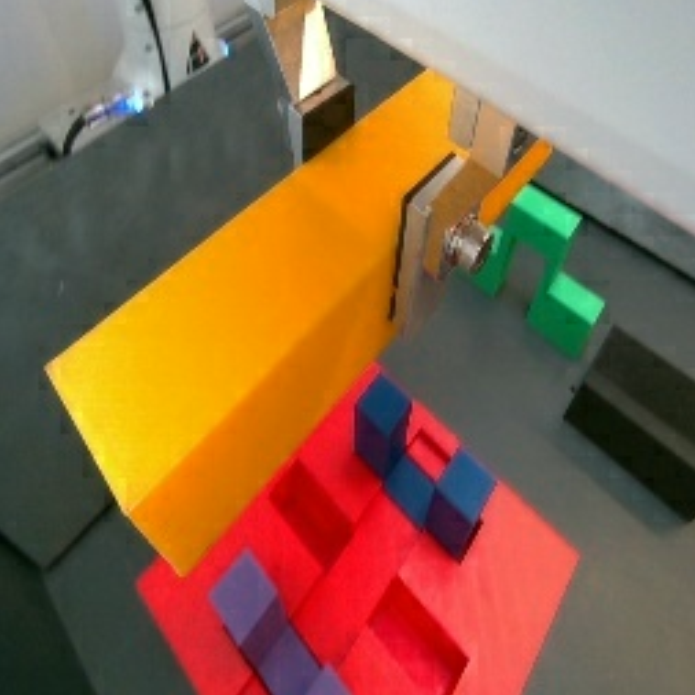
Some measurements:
- Compare the depth of the surface at [328, 221] and the surface at [385, 657]; which is closer to the camera?
1) the surface at [328, 221]
2) the surface at [385, 657]
- 1
- What is the distance between the camera and the surface at [70, 138]?
1) 2.5 inches
2) 5.2 inches
3) 23.2 inches
4) 11.0 inches
- 3
- How far back from the lens is the surface at [465, 284]?
1) 42.8 inches
2) 20.2 inches
- 2
